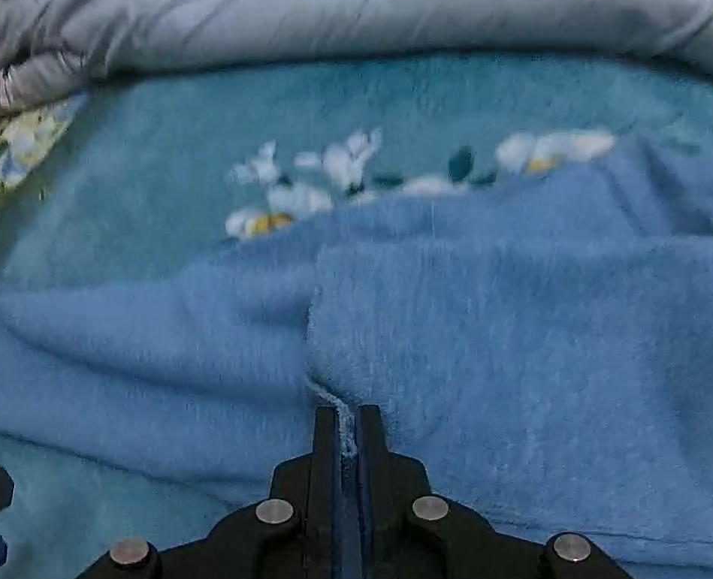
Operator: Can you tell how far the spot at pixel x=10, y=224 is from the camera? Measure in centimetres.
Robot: approx. 32.6 centimetres
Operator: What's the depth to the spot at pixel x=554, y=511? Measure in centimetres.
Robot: approx. 11.0 centimetres
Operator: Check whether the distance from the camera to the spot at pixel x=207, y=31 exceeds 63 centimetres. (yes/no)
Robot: no
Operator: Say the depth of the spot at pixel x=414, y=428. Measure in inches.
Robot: approx. 5.1 inches
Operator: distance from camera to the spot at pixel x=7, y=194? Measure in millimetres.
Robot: approx. 364 millimetres
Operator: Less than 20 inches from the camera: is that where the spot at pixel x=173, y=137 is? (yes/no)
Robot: yes
